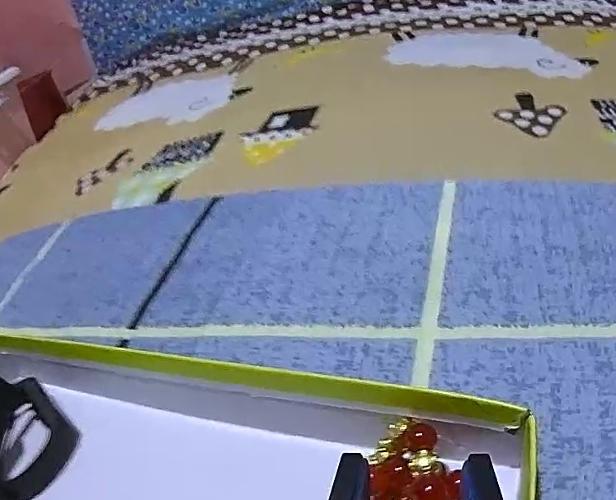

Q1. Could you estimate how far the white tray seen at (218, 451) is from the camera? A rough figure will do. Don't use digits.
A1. one hundred eighty-two millimetres

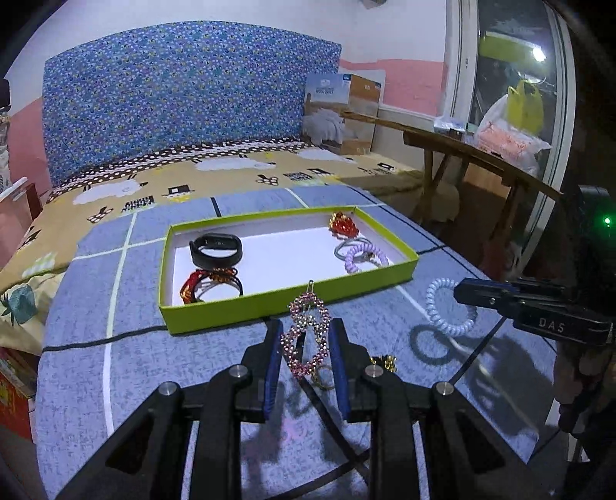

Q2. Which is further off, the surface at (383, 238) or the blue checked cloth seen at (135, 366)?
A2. the surface at (383, 238)

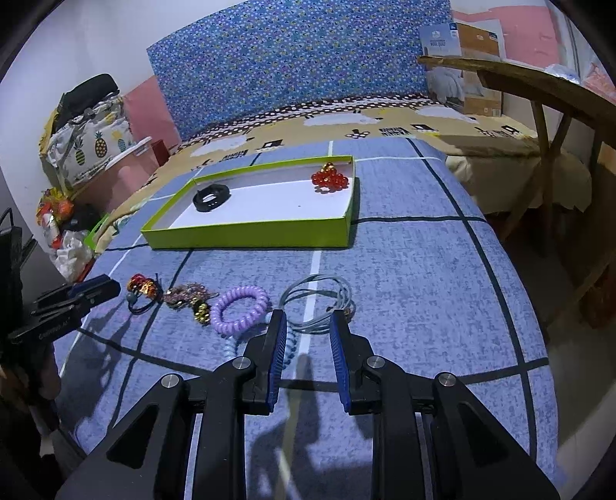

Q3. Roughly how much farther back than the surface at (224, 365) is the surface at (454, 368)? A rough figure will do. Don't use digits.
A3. forty-three millimetres

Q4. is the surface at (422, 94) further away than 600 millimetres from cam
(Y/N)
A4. Y

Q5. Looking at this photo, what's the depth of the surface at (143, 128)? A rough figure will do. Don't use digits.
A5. one thousand two hundred thirteen millimetres

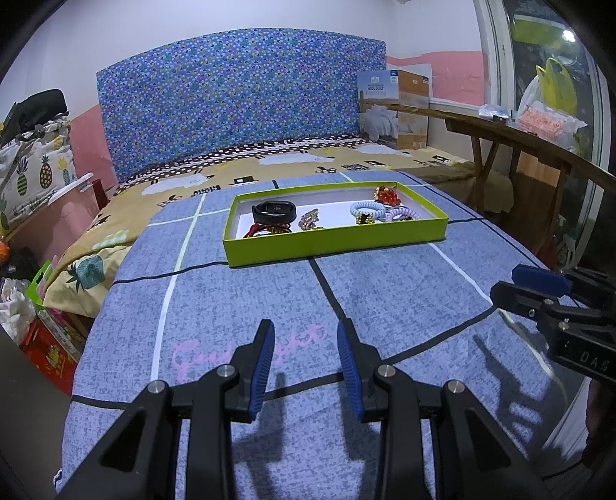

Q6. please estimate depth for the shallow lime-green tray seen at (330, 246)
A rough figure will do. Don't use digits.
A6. two hundred fifty-seven millimetres

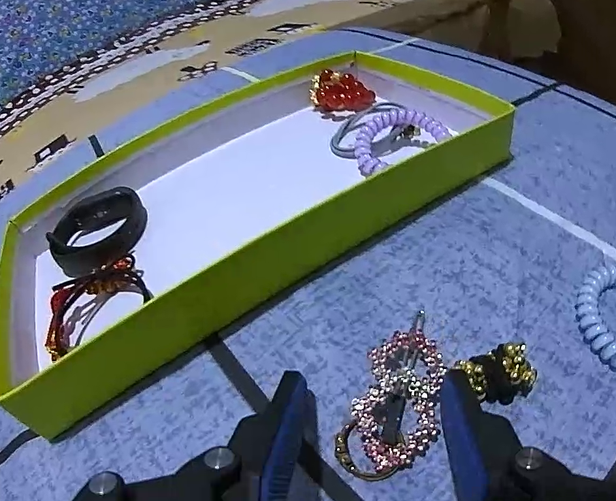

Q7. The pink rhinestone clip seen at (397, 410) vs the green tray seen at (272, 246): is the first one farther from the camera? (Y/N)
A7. N

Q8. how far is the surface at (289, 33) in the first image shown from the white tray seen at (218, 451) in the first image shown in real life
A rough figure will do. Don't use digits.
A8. one thousand eighty-four millimetres

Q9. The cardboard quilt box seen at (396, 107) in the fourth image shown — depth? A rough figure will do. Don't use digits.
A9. five hundred eighty-nine millimetres

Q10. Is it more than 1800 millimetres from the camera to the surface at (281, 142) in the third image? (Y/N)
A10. N

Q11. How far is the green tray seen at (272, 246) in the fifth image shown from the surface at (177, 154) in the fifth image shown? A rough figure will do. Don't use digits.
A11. one hundred forty-nine millimetres

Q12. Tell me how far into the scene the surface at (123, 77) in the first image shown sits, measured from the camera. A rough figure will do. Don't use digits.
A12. one thousand two hundred one millimetres

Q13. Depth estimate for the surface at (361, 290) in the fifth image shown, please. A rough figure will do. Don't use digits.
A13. one hundred fifty-nine millimetres

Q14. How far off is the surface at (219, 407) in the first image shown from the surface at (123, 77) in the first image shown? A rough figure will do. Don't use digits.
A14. one thousand two hundred twenty-two millimetres

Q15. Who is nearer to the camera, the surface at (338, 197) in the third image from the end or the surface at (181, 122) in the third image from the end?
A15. the surface at (338, 197) in the third image from the end

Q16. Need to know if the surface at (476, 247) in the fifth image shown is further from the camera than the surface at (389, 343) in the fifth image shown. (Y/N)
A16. Y

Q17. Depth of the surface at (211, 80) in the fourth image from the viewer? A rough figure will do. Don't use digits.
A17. nine hundred ninety-eight millimetres

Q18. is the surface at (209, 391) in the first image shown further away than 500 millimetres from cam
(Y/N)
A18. N

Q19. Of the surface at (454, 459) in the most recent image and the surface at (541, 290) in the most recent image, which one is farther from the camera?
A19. the surface at (541, 290) in the most recent image

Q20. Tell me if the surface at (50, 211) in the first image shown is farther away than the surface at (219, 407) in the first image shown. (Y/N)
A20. Y

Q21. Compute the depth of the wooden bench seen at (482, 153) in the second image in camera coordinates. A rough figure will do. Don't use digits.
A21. three hundred fifty-five millimetres

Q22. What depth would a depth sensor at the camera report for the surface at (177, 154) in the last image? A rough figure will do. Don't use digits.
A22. two hundred fifty-seven millimetres

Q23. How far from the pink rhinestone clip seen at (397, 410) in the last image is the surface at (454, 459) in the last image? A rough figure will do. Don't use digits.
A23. thirty millimetres

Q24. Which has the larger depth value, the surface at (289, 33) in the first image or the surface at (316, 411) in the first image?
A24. the surface at (289, 33) in the first image

